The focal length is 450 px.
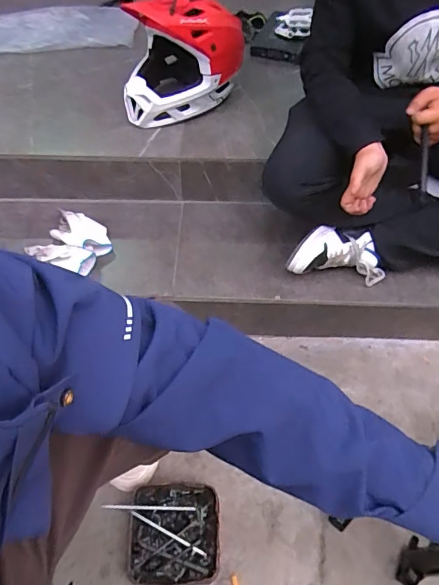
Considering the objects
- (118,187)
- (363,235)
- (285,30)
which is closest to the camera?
(363,235)

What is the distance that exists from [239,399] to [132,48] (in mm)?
1321

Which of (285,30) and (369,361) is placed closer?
(369,361)

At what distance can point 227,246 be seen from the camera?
1.054 m

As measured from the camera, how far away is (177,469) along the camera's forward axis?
0.912m

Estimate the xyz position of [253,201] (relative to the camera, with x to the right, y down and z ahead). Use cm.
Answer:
(8.3, -22.7, 111.9)

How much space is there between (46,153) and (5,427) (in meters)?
0.991

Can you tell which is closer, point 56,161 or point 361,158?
point 361,158

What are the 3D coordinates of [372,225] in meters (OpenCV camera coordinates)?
(0.324, -0.145, 0.972)

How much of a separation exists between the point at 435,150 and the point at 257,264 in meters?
0.416

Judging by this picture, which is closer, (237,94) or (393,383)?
(393,383)

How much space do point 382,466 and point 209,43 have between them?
93.5cm

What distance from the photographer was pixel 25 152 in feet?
3.464

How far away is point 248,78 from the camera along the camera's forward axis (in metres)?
1.272

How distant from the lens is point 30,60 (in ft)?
4.396

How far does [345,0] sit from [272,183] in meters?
0.324

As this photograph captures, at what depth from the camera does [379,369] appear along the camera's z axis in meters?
1.048

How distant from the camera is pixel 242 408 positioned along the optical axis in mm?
356

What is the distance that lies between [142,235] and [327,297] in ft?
1.586

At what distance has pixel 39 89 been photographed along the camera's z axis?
1.204 metres

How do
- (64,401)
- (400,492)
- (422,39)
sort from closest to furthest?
(64,401) → (400,492) → (422,39)

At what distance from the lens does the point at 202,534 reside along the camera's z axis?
2.773ft

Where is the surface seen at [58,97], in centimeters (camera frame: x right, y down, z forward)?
(-45.1, -54.6, 121.0)
